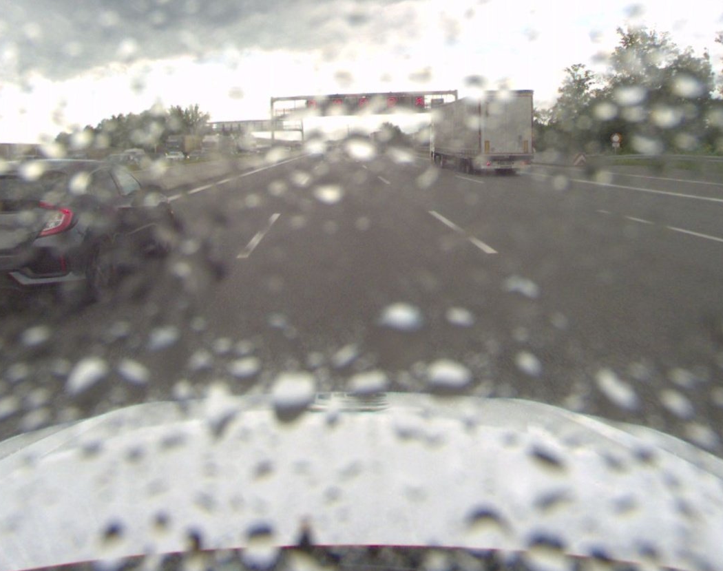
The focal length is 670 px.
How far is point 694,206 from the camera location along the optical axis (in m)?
15.8

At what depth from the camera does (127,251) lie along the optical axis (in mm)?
7488

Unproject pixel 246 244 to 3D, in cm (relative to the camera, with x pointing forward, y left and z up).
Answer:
(1037, 179, 63)

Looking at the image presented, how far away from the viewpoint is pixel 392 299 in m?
6.74

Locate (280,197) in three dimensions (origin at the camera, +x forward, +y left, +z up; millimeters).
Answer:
(19838, 2457, 2595)

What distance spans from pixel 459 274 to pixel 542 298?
4.74 feet

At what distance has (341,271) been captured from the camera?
8.35m

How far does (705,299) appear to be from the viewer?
6.73m

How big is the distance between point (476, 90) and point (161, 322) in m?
26.0

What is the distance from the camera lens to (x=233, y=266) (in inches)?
343

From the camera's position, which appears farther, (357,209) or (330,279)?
(357,209)

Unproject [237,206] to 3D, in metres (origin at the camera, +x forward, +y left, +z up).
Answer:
(17.20, 3.26, 2.03)

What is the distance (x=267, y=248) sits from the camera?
9.98m

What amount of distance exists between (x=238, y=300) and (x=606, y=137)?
68.5 meters

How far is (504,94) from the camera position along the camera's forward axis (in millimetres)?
29463

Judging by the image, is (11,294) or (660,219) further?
(660,219)

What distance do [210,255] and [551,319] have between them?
5184mm

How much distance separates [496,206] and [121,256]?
11.0m

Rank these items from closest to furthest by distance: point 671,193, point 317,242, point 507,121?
point 317,242
point 671,193
point 507,121

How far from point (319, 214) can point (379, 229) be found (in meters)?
3.08

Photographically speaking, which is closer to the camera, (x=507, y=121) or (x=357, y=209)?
(x=357, y=209)

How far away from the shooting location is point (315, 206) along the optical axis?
1679cm

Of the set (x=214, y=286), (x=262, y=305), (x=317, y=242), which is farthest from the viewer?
(x=317, y=242)
